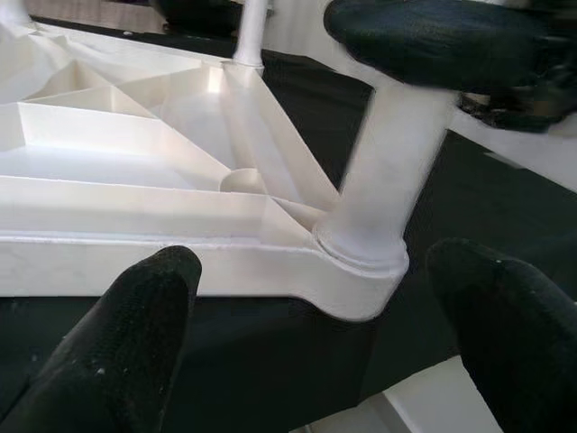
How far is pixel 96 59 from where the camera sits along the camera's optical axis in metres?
0.487

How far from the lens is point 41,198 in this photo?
19.5cm

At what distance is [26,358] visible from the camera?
0.157m

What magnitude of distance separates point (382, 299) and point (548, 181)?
0.498 m

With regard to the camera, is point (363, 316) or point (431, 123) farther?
point (363, 316)

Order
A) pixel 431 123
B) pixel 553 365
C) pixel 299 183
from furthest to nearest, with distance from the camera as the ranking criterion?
pixel 299 183
pixel 431 123
pixel 553 365

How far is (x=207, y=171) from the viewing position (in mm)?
277

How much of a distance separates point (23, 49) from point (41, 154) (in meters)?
0.236

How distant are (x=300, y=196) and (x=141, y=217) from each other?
0.121 meters

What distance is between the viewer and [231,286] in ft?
0.672

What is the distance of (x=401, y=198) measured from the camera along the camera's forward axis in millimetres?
182

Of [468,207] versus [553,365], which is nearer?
[553,365]

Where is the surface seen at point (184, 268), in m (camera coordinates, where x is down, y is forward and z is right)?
(0.012, 0.087, -0.026)

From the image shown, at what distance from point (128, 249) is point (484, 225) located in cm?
33.6

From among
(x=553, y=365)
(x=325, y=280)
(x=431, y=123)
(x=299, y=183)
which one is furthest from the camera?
(x=299, y=183)

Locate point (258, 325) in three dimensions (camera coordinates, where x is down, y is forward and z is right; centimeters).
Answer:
(5.8, 20.0, -1.9)

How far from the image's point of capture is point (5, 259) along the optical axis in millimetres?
164

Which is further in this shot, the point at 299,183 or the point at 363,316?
the point at 299,183

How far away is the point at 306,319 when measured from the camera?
21.2cm

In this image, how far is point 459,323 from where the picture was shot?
0.085 metres

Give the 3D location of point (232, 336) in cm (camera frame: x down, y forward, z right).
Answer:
(6.2, 19.1, -3.2)

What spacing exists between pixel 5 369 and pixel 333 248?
153 mm
